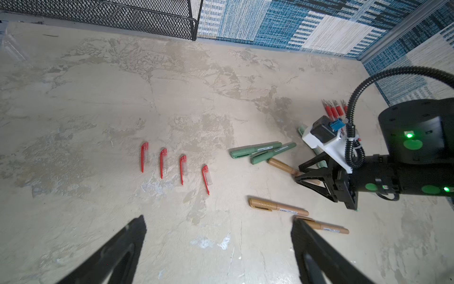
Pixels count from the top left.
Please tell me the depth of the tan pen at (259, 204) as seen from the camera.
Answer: Roughly 308 millimetres.
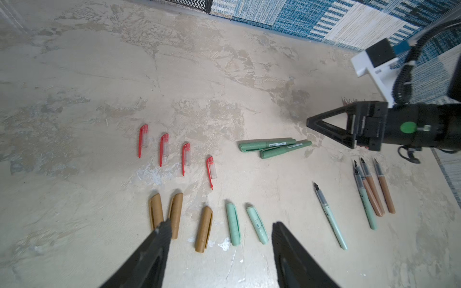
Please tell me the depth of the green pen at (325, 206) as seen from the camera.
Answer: Roughly 326 millimetres.
